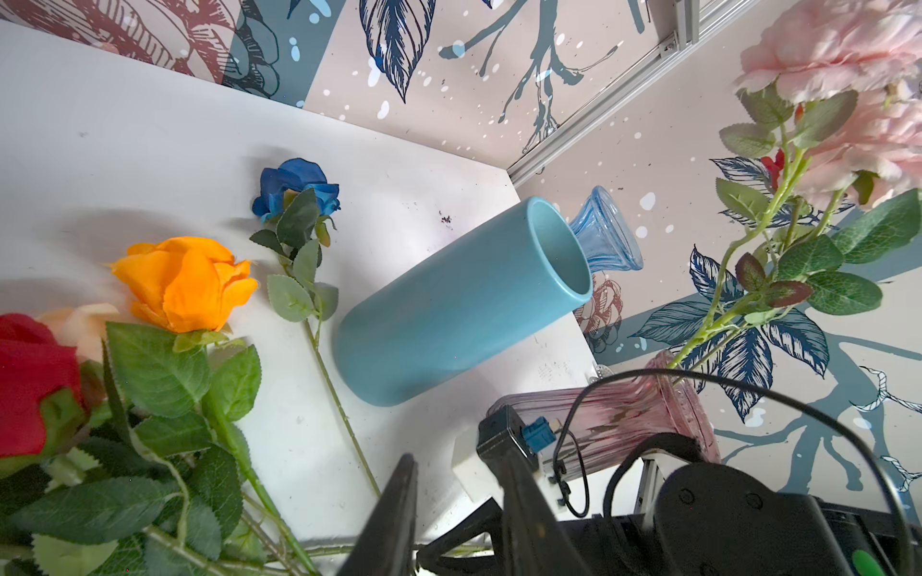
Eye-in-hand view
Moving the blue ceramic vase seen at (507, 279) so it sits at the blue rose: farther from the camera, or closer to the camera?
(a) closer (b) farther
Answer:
b
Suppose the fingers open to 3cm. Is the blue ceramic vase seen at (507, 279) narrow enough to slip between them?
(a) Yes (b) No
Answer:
b
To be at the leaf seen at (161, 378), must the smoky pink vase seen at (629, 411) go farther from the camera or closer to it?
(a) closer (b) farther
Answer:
a
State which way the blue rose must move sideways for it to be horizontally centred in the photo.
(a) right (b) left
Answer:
a
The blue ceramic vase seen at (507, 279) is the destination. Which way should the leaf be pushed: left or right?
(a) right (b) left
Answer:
a
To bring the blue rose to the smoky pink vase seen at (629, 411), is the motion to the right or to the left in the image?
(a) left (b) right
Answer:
b
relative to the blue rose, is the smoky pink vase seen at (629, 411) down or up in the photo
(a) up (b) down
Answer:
b
